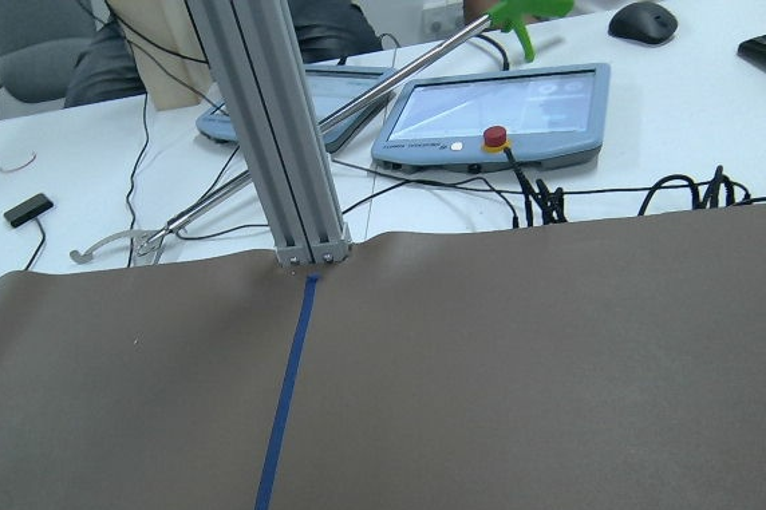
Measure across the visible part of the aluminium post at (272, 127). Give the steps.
Physical size ≈ 6.5 cm
Edges: (238, 138), (315, 115)
Size in pixels = √((315 − 238)² + (138 − 115)²) = 80 px
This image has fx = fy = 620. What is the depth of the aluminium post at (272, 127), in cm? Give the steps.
Depth = focal length × physical size / size in pixels = 620 × 6.5 / 80 = 50.4 cm
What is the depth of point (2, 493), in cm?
48.2
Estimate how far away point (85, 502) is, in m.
0.457
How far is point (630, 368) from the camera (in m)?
0.430
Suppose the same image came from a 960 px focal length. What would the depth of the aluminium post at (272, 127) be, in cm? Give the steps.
Depth = focal length × physical size / size in pixels = 960 × 6.5 / 80 = 78.0 cm
